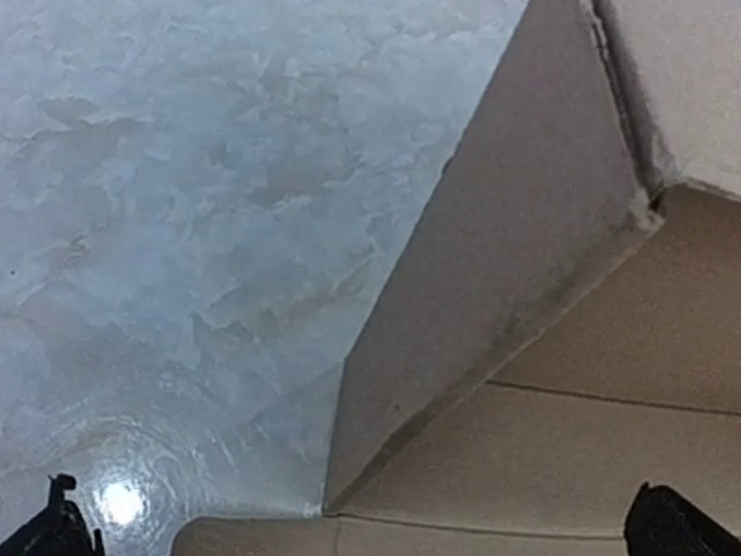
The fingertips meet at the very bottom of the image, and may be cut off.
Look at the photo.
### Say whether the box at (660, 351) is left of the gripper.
Nope

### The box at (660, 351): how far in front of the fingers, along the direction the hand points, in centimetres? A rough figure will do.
Around 10 cm

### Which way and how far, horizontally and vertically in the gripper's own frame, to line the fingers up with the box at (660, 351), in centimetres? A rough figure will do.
Right: 10 cm, then down: 4 cm

